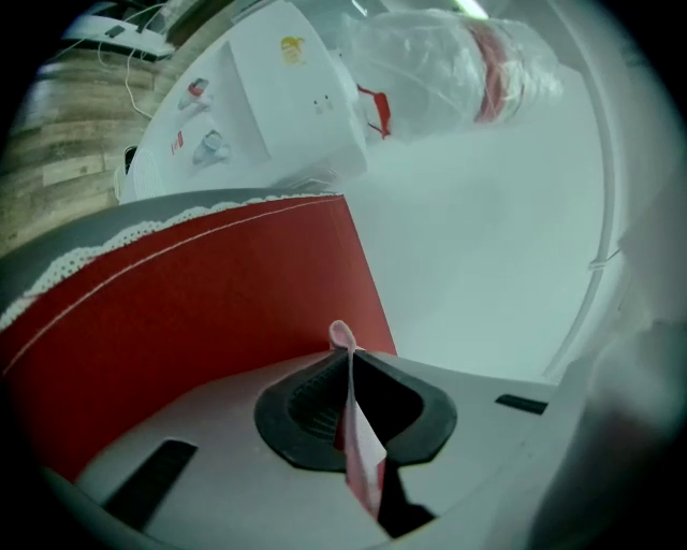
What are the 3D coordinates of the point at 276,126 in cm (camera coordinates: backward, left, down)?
(-13.2, 7.6, -15.7)

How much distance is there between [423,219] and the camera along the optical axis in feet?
1.441

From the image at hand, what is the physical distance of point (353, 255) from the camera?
0.352m

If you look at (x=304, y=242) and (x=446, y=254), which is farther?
(x=446, y=254)

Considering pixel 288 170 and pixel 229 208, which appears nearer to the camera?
pixel 229 208

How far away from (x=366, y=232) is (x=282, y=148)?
1.160 ft

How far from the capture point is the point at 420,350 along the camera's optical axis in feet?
2.269

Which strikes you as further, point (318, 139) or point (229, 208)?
point (318, 139)

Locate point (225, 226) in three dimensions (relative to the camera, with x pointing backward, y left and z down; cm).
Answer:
(-7.0, 6.2, -2.3)

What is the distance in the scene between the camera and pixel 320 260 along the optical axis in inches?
7.01

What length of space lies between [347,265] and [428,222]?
0.319 m

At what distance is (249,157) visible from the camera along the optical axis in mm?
154

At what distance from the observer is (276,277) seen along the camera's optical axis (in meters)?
0.102

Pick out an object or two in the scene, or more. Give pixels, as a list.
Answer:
- pink cloth (349,371)

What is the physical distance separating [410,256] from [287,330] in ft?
1.546

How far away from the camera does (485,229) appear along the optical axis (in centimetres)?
42.3

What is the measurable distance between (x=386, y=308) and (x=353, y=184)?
44.0cm

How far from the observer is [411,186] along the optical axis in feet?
1.318
